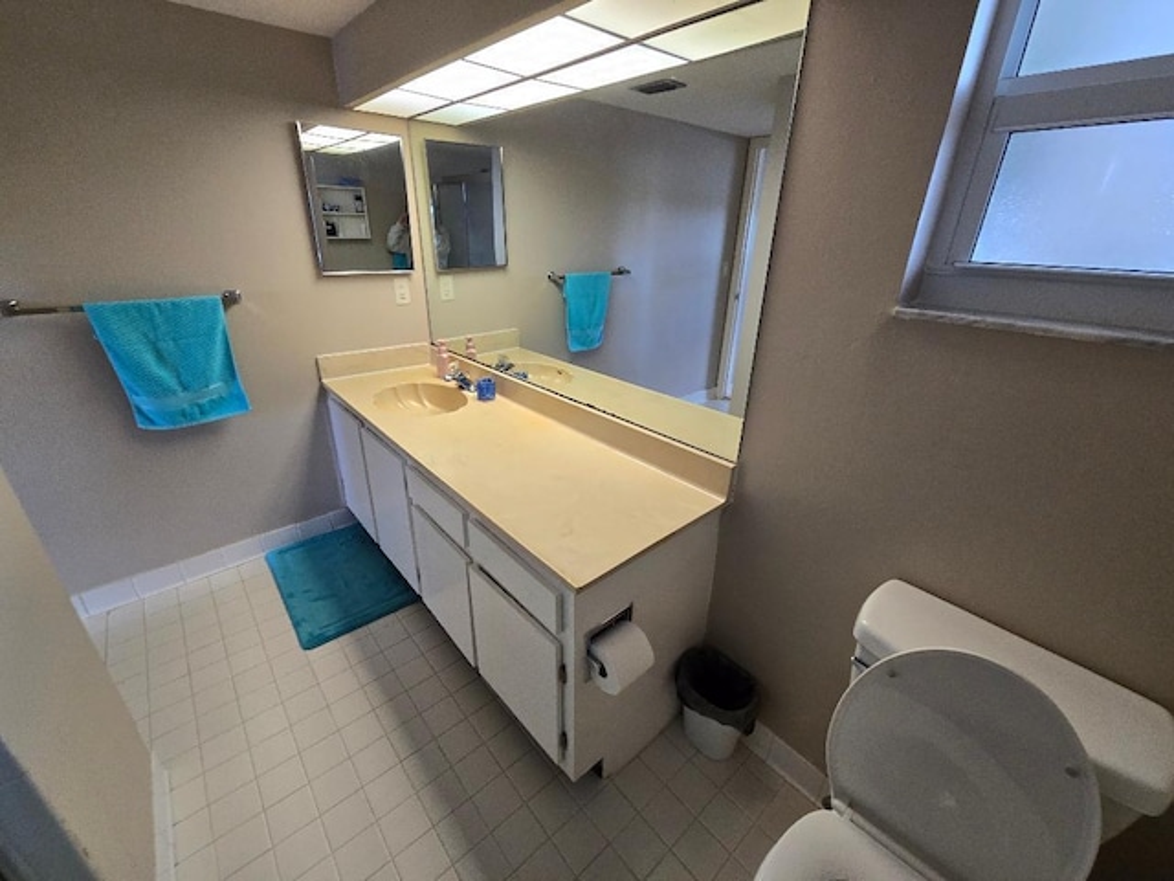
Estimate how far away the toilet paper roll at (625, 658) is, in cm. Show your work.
Opposite edges: (591, 677), (647, 637)
Actual size ≈ 16.4 cm
Apparent size = √((647 − 591)² + (677 − 637)²) = 69 px
Focal length ≈ 470 px
Depth = focal length × actual size ÷ apparent size = 470 × 16.4 ÷ 69 = 111.7 cm
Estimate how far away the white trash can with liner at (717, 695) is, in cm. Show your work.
Opposite edges: (715, 648), (715, 760)
Actual size ≈ 35.2 cm
Apparent size = 760 − 648 = 112 px
Depth = focal length × actual size ÷ apparent size = 470 × 35.2 ÷ 112 = 147.7 cm
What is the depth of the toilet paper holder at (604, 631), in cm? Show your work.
Opposite edges: (630, 604), (599, 673)
Actual size ≈ 18.4 cm
Apparent size = √((630 − 599)² + (673 − 604)²) = 76 px
Depth = focal length × actual size ÷ apparent size = 470 × 18.4 ÷ 76 = 113.8 cm
